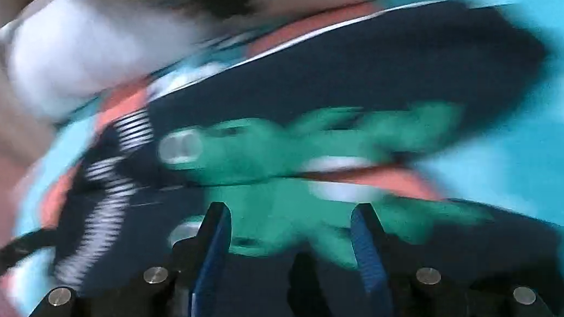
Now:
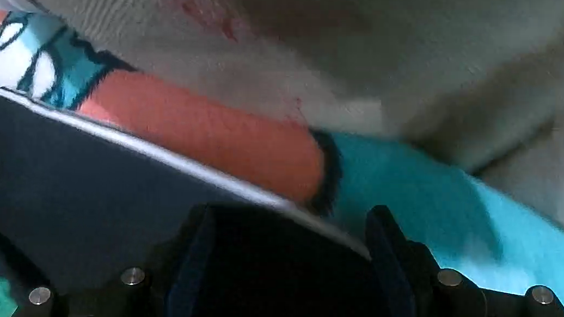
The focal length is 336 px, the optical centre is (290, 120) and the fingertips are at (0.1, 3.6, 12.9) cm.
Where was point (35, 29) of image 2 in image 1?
[188, 64]
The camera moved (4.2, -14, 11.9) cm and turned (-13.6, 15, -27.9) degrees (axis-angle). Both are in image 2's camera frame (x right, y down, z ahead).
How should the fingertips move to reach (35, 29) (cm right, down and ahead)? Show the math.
Same point in image 1: (188, 64)
Lens distortion: too large to triangulate
Depth ≈ 19.2 cm
Right of the camera ≈ -19.4 cm
Down from the camera ≈ -7.0 cm
Offset = (right, down, depth) − fingertips = (-19.4, -7.0, 19.2) − (0.1, 3.6, 12.9) = (-19.5, -10.6, 6.3) cm
Would closing now pinch that exact spot? no
